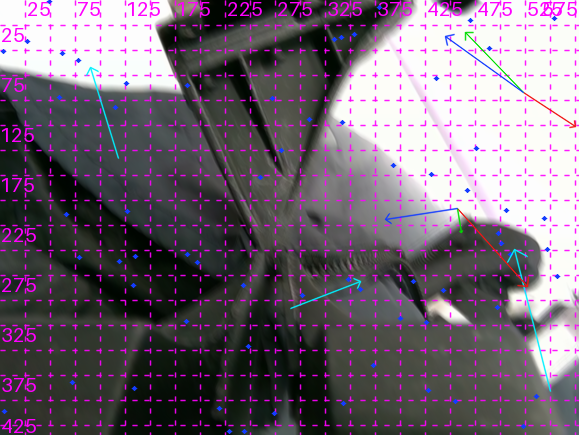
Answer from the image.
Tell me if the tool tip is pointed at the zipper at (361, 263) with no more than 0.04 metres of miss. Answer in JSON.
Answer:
{"value": false}
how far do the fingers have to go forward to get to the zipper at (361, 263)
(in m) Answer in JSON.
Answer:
{"value_m": 0.020}
